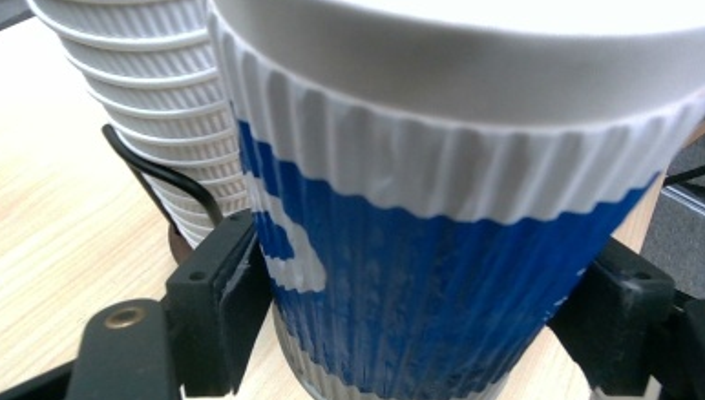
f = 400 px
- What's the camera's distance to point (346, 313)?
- Roughly 6.4 cm.
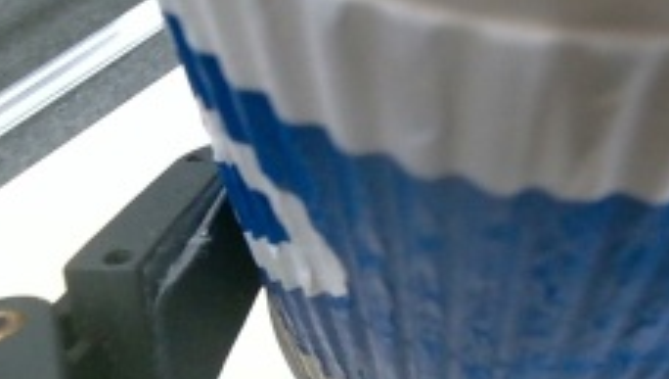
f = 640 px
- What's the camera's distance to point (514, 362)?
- Roughly 6.3 cm.
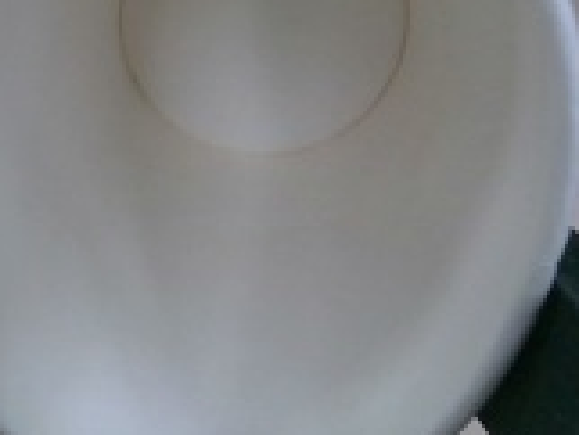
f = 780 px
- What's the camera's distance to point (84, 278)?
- Roughly 9.8 cm.
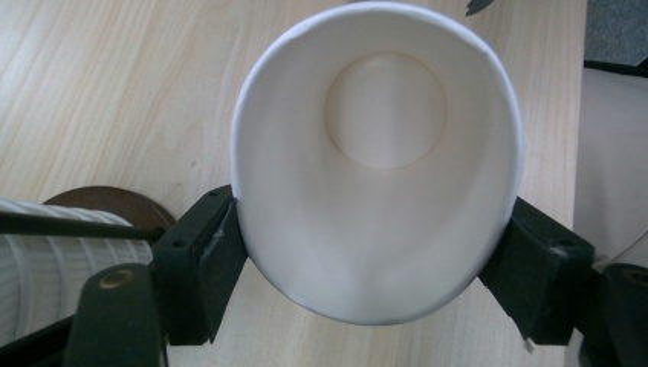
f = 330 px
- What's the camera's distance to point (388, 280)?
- Roughly 9.1 cm.
